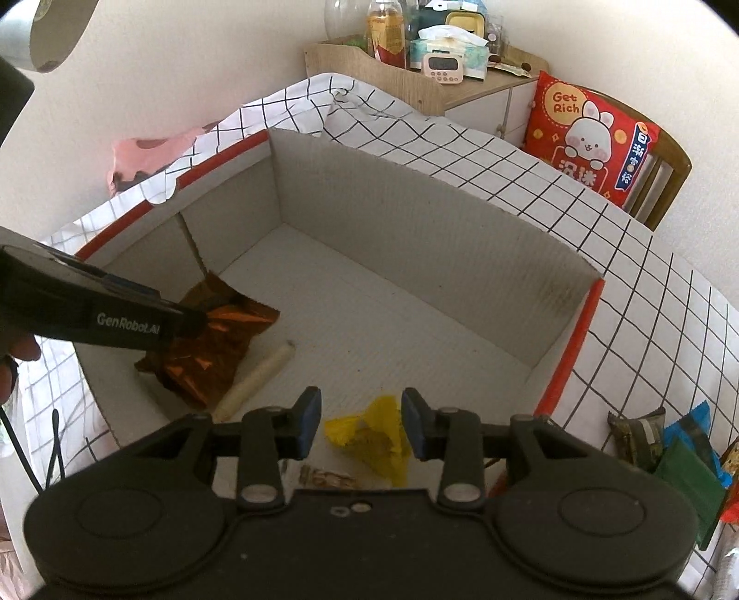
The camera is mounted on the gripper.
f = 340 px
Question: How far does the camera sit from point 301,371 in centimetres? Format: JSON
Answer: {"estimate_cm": 24.4}

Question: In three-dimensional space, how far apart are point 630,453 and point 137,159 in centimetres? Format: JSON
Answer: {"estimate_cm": 70.2}

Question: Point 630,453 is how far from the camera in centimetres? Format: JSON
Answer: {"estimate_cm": 17.4}

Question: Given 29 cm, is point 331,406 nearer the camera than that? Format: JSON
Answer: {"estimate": true}

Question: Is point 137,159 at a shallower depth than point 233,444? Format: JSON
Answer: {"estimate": false}

